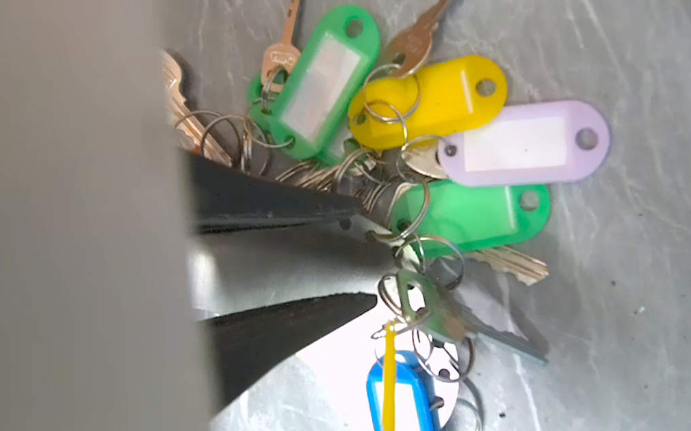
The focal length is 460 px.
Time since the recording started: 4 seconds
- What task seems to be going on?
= Picking up tagged keys
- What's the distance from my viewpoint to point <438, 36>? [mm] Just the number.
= 145
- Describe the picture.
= A gripper with two dark fingers reaches toward a pile of keys on metal rings with colourful plastic tags, on a grey marbled surface.
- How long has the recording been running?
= 4 seconds
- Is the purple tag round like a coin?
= No, the purple tag is elongated with rounded ends.
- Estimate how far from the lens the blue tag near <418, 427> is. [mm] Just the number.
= 144
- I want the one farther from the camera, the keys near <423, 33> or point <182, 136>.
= point <182, 136>
